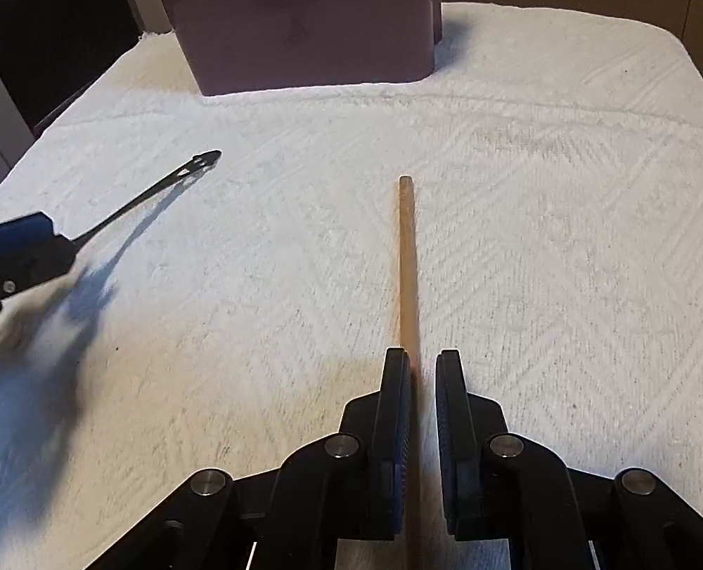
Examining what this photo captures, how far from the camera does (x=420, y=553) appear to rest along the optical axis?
11.1cm

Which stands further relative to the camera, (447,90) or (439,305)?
(447,90)

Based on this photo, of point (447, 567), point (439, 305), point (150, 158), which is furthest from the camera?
point (150, 158)

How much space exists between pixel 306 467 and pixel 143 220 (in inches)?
7.78

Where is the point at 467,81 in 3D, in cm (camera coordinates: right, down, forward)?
(6.8, -12.3, 23.5)

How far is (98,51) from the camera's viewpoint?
1.823 m

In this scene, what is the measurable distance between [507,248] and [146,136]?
263 millimetres

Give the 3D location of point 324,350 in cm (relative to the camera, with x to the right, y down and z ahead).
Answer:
(-1.0, 2.4, 15.7)

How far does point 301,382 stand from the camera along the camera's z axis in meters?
0.151

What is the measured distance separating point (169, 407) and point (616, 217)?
0.660 ft

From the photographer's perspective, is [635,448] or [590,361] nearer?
[635,448]

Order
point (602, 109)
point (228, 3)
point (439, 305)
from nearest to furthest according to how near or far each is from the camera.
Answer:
point (439, 305) < point (602, 109) < point (228, 3)

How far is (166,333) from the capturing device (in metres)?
0.177

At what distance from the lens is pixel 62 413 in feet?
0.537

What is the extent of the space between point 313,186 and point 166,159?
11.7 centimetres

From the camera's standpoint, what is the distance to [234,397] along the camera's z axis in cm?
15.4

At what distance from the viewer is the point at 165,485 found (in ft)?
0.452

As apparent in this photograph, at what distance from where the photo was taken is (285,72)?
10.35 inches

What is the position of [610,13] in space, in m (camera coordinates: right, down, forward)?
(0.384, -0.415, 0.477)

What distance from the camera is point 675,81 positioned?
0.670ft

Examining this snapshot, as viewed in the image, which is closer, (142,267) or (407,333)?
(407,333)

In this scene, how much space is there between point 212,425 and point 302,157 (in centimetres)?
14.2

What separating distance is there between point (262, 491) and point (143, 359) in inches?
4.76
